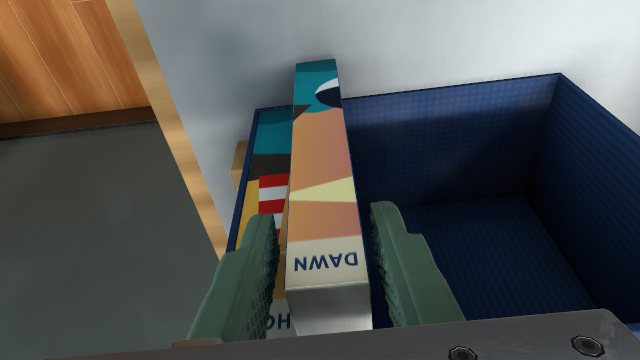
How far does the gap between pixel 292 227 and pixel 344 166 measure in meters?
0.039

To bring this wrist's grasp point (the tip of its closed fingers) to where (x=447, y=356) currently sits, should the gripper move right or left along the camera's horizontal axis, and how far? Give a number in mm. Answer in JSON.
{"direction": "right", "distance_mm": 20}

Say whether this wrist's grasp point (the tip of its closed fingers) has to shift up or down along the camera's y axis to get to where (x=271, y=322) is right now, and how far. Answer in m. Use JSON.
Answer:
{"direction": "down", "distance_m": 0.034}

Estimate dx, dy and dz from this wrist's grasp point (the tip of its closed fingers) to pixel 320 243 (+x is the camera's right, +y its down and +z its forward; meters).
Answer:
(-0.001, 0.001, -0.031)

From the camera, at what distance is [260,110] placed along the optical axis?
0.914ft

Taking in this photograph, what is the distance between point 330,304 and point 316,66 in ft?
0.551

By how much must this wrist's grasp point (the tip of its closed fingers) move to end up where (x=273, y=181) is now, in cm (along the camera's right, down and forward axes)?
(-2.8, -2.0, 5.1)

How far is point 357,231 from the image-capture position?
134 millimetres

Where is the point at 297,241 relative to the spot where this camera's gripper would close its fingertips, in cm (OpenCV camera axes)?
(-0.9, 0.1, -2.9)

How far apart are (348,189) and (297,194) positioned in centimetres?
2.0

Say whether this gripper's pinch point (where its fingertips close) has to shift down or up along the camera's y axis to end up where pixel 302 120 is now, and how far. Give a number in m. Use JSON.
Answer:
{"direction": "up", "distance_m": 0.051}

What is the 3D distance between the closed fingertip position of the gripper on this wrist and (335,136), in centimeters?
4.6

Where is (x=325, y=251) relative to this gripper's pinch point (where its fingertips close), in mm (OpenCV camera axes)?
(0, 3, -34)

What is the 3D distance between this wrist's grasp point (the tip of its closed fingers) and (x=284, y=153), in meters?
0.083

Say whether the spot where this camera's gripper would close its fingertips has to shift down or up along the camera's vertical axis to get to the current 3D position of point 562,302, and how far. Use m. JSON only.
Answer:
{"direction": "down", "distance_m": 0.062}

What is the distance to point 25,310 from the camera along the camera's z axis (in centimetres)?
62.4

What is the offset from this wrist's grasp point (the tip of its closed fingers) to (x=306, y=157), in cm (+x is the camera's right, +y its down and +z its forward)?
(-0.8, -3.1, 0.9)

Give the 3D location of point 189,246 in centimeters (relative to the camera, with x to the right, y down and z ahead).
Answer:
(-23.6, 12.0, 69.2)

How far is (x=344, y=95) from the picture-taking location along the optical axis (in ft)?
0.908

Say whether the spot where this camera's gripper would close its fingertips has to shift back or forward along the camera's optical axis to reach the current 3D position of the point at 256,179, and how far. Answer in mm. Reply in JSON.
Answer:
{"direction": "forward", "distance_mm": 55}
